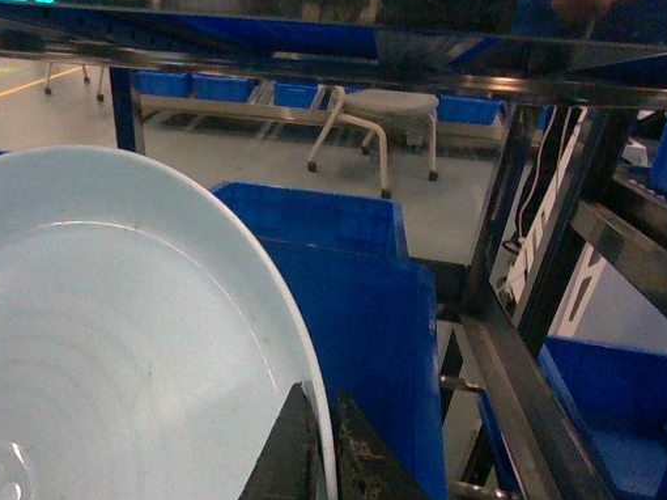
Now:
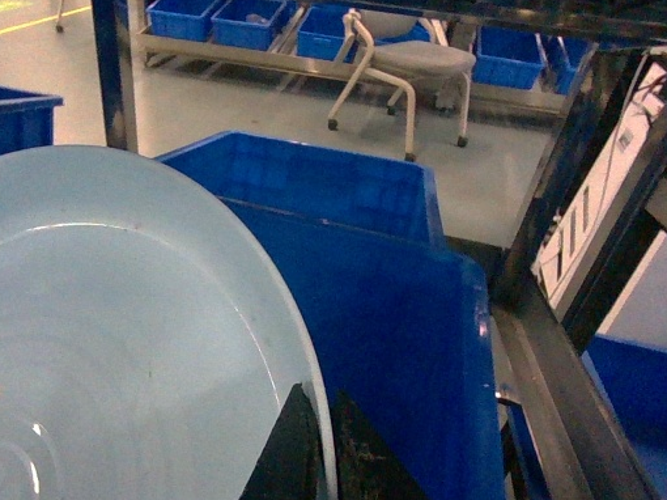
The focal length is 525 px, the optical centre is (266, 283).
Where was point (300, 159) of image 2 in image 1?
[289, 201]
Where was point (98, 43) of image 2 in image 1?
[115, 116]
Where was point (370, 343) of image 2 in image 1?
[357, 336]
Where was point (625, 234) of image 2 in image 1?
[561, 247]
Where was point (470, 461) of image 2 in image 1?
[418, 378]
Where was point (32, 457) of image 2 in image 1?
moved
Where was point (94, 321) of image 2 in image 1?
moved
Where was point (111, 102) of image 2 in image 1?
hidden
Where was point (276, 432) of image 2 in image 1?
on the gripper
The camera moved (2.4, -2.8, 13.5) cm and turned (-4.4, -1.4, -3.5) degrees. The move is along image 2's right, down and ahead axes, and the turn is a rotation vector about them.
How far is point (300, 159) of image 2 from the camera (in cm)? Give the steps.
Same point in image 1: (289, 201)
Lens distortion: small
Corrected for the turn = (289, 201) rotated by (4.4, 1.4, 3.5) degrees = (309, 161)
Shift in x = 309 - 300 = 9 px, too small to triangulate
Depth by eye: about 82.8 cm
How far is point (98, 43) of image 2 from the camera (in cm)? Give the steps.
Same point in image 1: (115, 116)
Lens distortion: small
Corrected for the turn = (115, 116) rotated by (4.4, 1.4, 3.5) degrees = (137, 63)
Shift in x = 137 - 98 = 39 px
Pixels from centre = 137 - 266 = -129 px
Depth = (focal length * move right - pixels from centre * move ahead) / shift = (525 * 2.4 - (-129) * 13.5) / 39 = (1260 - (-1741.5)) / 39 = 3001.5 / 39 = 77.0 cm
